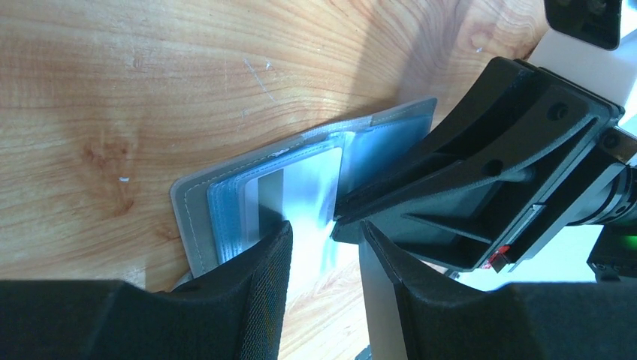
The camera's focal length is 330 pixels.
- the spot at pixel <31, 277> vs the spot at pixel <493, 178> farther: The spot at pixel <493, 178>
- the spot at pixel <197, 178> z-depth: 11.2 cm
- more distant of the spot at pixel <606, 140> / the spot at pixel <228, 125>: The spot at pixel <606, 140>
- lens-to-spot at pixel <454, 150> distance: 16.8 cm
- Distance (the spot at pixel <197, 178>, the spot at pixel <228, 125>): 2.1 cm
